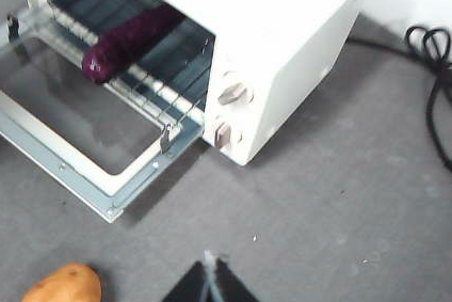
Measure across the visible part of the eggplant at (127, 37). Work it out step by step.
True size ≈ 4.0 cm
Edge pixels: (119, 26), (141, 56)
Size in pixels = √((141 - 119)² + (56 - 26)²) = 37 px
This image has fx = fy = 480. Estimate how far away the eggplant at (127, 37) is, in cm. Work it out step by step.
Distance = focal length · true size / size in pixels = 480 · 4.0 / 37 = 51.9 cm
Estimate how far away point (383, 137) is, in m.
0.65
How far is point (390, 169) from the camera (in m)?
0.63
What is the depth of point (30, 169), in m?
0.57
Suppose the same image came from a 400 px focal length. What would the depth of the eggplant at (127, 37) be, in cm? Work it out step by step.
Distance = focal length · true size / size in pixels = 400 · 4.0 / 37 = 43.2 cm
